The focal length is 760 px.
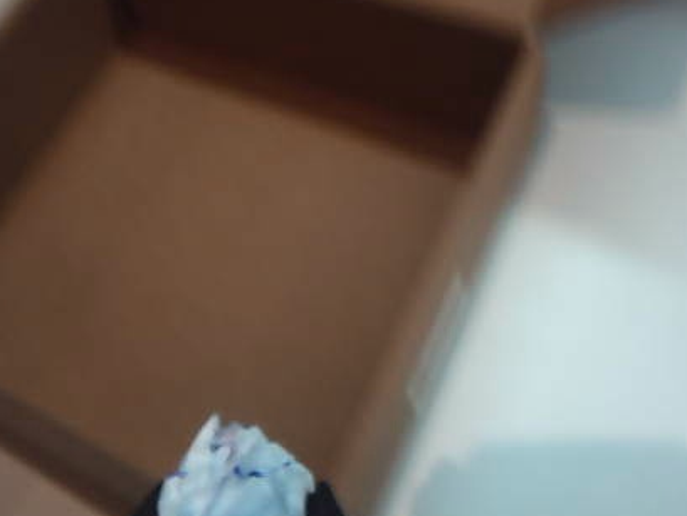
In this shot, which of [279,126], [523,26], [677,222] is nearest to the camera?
[523,26]

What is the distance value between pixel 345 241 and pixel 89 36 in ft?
0.508

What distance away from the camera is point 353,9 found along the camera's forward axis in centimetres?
28.5

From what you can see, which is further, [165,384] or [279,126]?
[279,126]

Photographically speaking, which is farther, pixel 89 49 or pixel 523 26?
pixel 89 49

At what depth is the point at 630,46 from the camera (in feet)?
1.031

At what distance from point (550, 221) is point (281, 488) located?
0.213 m

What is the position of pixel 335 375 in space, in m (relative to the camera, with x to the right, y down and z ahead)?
(-0.003, 0.042, 0.274)

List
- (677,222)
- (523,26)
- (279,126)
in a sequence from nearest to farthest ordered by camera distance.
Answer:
(523,26) < (677,222) < (279,126)

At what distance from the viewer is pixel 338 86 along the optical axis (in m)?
0.328

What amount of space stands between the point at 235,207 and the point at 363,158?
0.183 feet

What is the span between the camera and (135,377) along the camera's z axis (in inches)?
11.23

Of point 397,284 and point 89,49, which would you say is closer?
point 397,284

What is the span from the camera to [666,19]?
31.7cm

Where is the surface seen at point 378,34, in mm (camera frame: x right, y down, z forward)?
(14, -86, 290)

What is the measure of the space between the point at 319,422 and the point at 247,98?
0.148m

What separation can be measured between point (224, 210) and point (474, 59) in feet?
0.378

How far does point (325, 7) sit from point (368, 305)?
116 mm

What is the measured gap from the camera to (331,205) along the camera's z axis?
30.3 cm

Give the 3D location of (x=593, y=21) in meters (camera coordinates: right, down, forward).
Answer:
(0.106, -0.100, 0.323)

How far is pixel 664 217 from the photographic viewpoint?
281 mm

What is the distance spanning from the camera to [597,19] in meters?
0.323

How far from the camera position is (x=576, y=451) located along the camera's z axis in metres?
0.252
